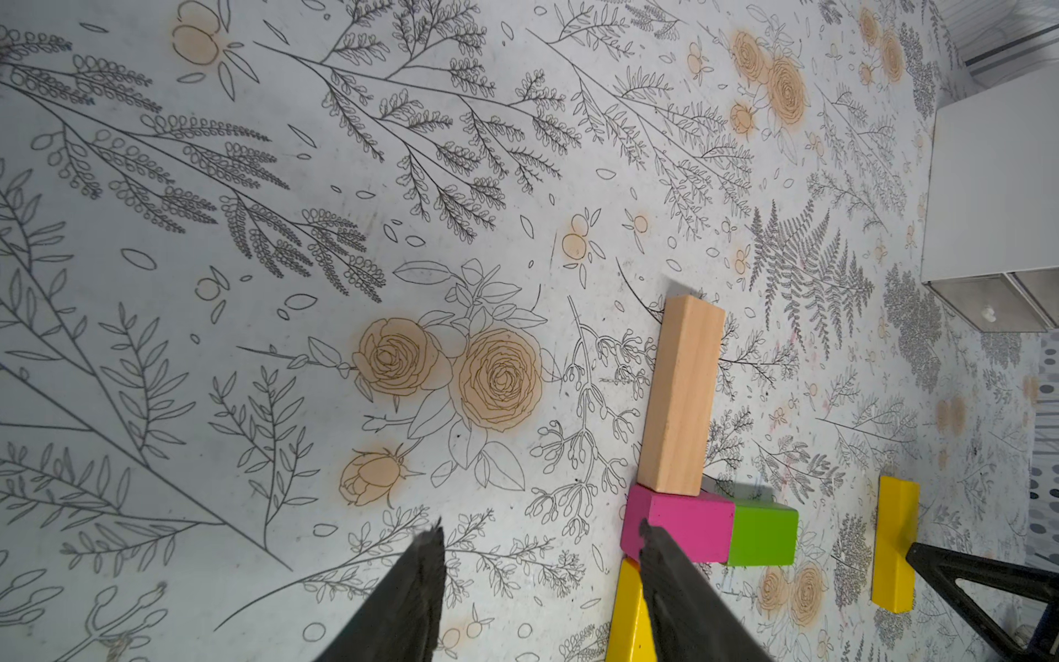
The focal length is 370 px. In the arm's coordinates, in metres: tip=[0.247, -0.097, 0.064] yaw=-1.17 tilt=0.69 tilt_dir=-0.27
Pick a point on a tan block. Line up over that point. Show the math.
Tan block: pixel (693, 323)
Going straight down, the gripper lands at: (470, 480)
Error right in the image ≈ 0.106 m
Error up in the image ≈ 0.060 m
Image right, in the arm's axes = (cos(yaw), sin(yaw)) = (cos(-1.17), sin(-1.17)) = (0.390, -0.921)
Image up, in the arm's axes = (-sin(yaw), cos(yaw)) = (0.921, 0.390)
Move = error right × image right + error up × image up = 0.106 × (0.390, -0.921) + 0.060 × (0.921, 0.390) = (0.097, -0.074) m
New position = tip + move = (0.247, -0.097) + (0.097, -0.074) = (0.344, -0.171) m
Length of the move = √(0.097² + (-0.074)²) = 0.122 m
Lined up before the move (within 0.02 m)? 0.122 ≥ 0.02, so no
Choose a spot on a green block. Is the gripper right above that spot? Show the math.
Green block: pixel (766, 522)
Going straight down, the gripper lands at: (470, 480)
Error right in the image ≈ 0.165 m
Error up in the image ≈ -0.042 m
Image right, in the arm's axes = (cos(yaw), sin(yaw)) = (cos(-1.17), sin(-1.17)) = (0.390, -0.921)
Image up, in the arm's axes = (-sin(yaw), cos(yaw)) = (0.921, 0.390)
Move = error right × image right + error up × image up = 0.165 × (0.390, -0.921) + (-0.042) × (0.921, 0.390) = (0.026, -0.168) m
New position = tip + move = (0.247, -0.097) + (0.026, -0.168) = (0.273, -0.265) m
Length of the move = √(0.026² + (-0.168)²) = 0.170 m
Lined up (within 0.02 m)? 0.170 ≥ 0.02, so no
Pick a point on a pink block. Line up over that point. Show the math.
Pink block: pixel (696, 520)
Going straight down, the gripper lands at: (470, 480)
Error right in the image ≈ 0.107 m
Error up in the image ≈ -0.029 m
Image right, in the arm's axes = (cos(yaw), sin(yaw)) = (cos(-1.17), sin(-1.17)) = (0.390, -0.921)
Image up, in the arm's axes = (-sin(yaw), cos(yaw)) = (0.921, 0.390)
Move = error right × image right + error up × image up = 0.107 × (0.390, -0.921) + (-0.029) × (0.921, 0.390) = (0.015, -0.110) m
New position = tip + move = (0.247, -0.097) + (0.015, -0.110) = (0.262, -0.207) m
Length of the move = √(0.015² + (-0.110)²) = 0.111 m
Lined up before the move (within 0.02 m)? 0.111 ≥ 0.02, so no
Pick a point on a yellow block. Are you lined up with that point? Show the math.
Yellow block: pixel (899, 492)
Going straight down, the gripper lands at: (470, 480)
Error right in the image ≈ 0.339 m
Error up in the image ≈ -0.056 m
Image right, in the arm's axes = (cos(yaw), sin(yaw)) = (cos(-1.17), sin(-1.17)) = (0.390, -0.921)
Image up, in the arm's axes = (-sin(yaw), cos(yaw)) = (0.921, 0.390)
Move = error right × image right + error up × image up = 0.339 × (0.390, -0.921) + (-0.056) × (0.921, 0.390) = (0.081, -0.334) m
New position = tip + move = (0.247, -0.097) + (0.081, -0.334) = (0.328, -0.431) m
Length of the move = √(0.081² + (-0.334)²) = 0.344 m
Lined up (within 0.02 m)? 0.344 ≥ 0.02, so no
